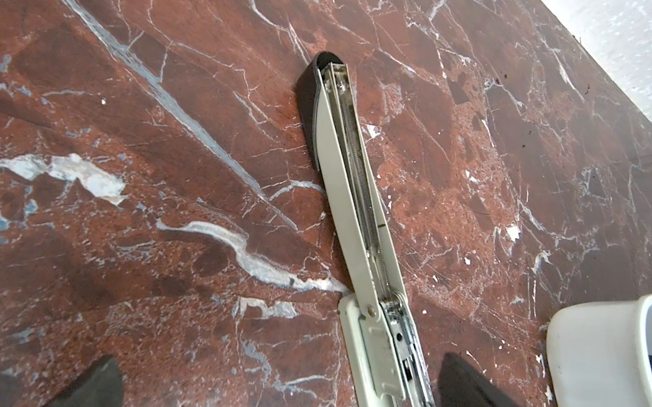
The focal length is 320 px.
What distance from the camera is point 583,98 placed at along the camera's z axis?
0.509m

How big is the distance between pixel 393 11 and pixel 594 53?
485 mm

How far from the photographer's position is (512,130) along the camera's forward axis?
0.368 metres

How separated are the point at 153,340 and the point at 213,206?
0.064 m

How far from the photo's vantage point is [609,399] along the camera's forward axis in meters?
0.279

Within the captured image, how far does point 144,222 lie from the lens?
5.52 inches

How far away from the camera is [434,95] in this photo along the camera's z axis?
0.300 m

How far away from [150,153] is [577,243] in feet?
1.423

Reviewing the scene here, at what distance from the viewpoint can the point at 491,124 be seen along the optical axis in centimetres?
34.5

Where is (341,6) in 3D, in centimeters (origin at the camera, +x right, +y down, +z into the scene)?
(1.0, -14.6, 25.3)

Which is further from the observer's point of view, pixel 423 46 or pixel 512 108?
pixel 512 108

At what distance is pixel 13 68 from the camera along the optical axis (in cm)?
11.9

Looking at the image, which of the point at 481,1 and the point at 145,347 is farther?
the point at 481,1

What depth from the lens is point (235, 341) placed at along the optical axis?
0.155m

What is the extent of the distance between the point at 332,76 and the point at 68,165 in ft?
0.472

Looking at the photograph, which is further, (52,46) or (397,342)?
(397,342)

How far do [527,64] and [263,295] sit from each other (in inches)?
17.00

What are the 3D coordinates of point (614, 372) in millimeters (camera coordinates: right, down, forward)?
(208, 116, 276)

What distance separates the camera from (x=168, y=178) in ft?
0.493

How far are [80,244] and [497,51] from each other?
43.4 centimetres

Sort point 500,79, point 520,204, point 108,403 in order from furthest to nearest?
1. point 500,79
2. point 520,204
3. point 108,403

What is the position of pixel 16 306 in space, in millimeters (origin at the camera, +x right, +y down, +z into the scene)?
(-118, 37, 108)

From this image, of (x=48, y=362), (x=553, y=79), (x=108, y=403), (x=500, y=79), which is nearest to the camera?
(x=108, y=403)
